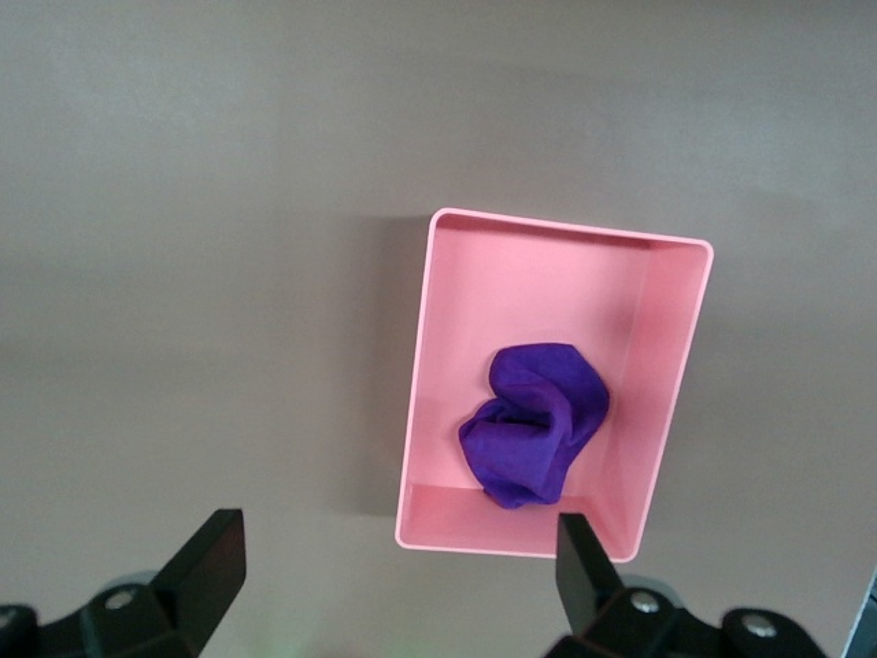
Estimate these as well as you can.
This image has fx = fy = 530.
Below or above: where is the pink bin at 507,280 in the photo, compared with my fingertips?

above

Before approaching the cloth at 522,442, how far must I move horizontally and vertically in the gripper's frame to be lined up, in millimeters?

right: 96 mm and down: 95 mm

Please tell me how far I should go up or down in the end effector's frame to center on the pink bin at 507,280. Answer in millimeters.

up: 67 mm

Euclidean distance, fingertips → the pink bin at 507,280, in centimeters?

40.7 cm

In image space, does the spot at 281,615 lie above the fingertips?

no

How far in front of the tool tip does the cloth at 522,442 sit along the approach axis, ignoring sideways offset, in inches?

14.3 in

